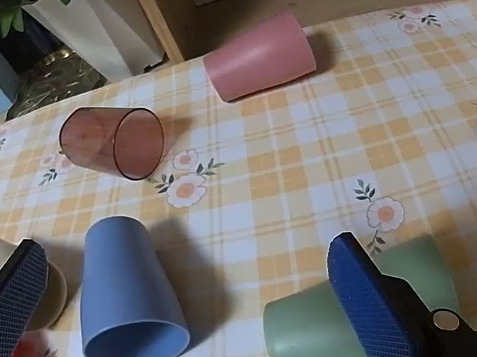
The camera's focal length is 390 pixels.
- Based on this photo, what's the distance between the green cup seen at (309, 334) and the brown-pink cup seen at (268, 56)? [cm]
- 26.9 cm
- Longest visible extent of the brown-pink cup seen at (268, 56)? [cm]
- 10.5 cm
- What width must the gripper clear to close on the brown-pink cup seen at (268, 56)? [cm]
- 6.3 cm
